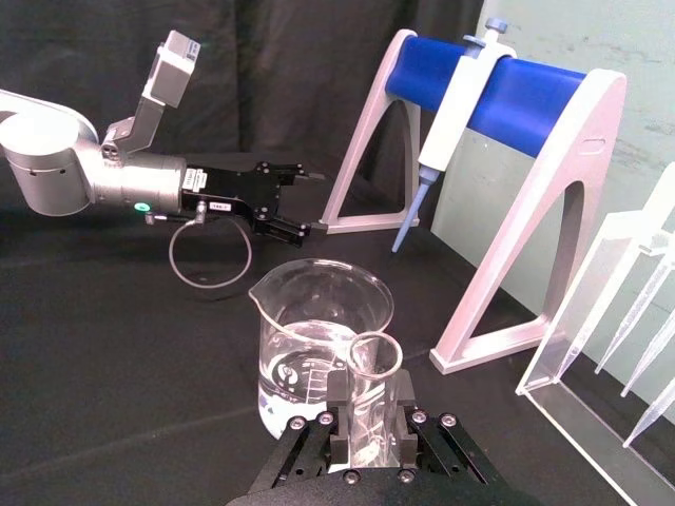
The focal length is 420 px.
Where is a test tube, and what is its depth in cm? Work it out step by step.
Pixel: (366, 394)
Edges: (349, 399), (397, 399)
Size in the image = 397 - 349 = 48 px
Physical size ≈ 1.6 cm
Depth = focal length * physical size / size in the image = 420 * 1.6 / 48 = 14.0 cm
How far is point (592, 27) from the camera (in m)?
0.666
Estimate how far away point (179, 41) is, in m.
0.311
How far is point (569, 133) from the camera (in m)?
0.304
